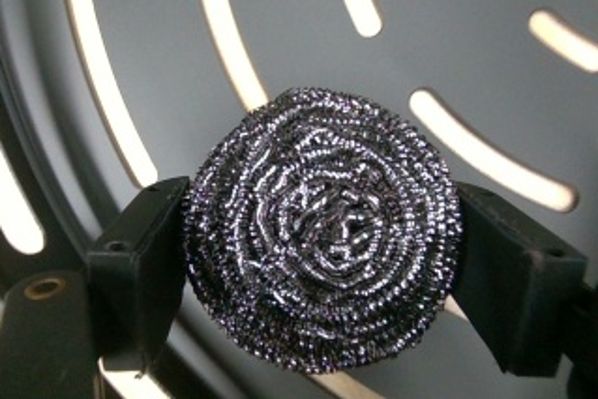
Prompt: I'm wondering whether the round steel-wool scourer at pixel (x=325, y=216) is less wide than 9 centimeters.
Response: Yes.

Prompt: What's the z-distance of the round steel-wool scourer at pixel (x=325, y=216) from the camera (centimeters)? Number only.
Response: 6.9

